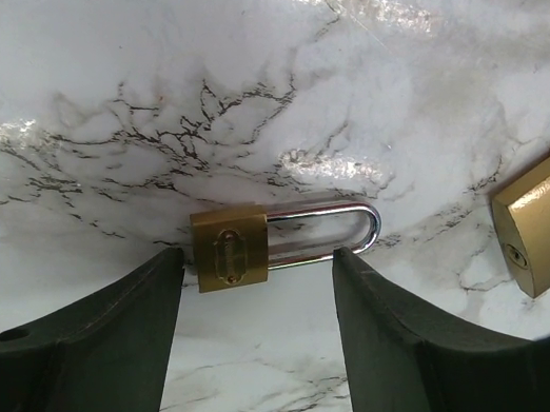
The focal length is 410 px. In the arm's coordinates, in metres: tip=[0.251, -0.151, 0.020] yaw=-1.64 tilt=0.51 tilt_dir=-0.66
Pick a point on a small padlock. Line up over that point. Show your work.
Small padlock: pixel (232, 257)
Where the gripper would land: (255, 254)
Error right in the image ≈ -0.009 m
Error up in the image ≈ -0.001 m
Image right, in the arm's axes = (cos(yaw), sin(yaw)) = (cos(-1.64), sin(-1.64)) = (-0.069, -0.998)
Image up, in the arm's axes = (-sin(yaw), cos(yaw)) = (0.998, -0.069)
Move = error right × image right + error up × image up = -0.009 × (-0.069, -0.998) + (-0.001) × (0.998, -0.069) = (0.000, 0.009) m
New position = tip + move = (0.251, -0.151) + (0.000, 0.009) = (0.251, -0.142) m
Distance to move = √(0.000² + 0.009²) = 0.009 m
Lined up before moving (within 0.02 m)? 0.009 < 0.02, so yes
